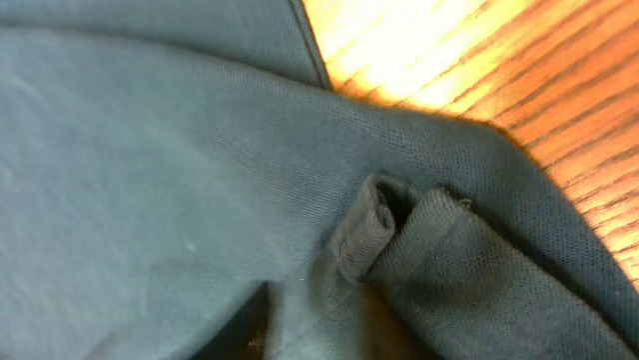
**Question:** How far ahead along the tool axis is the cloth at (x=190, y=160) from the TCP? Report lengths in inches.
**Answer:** 2.4 inches.

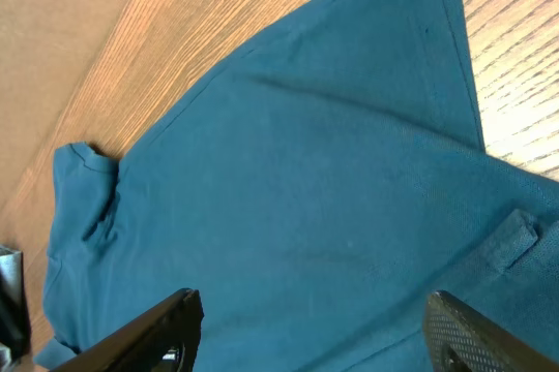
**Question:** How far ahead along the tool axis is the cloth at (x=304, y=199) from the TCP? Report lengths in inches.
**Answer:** 6.5 inches.

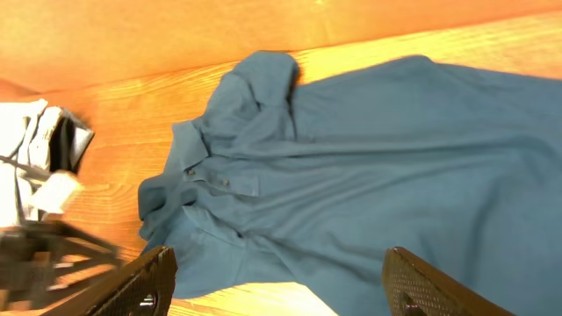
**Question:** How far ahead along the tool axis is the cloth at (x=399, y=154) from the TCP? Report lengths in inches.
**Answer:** 12.0 inches.

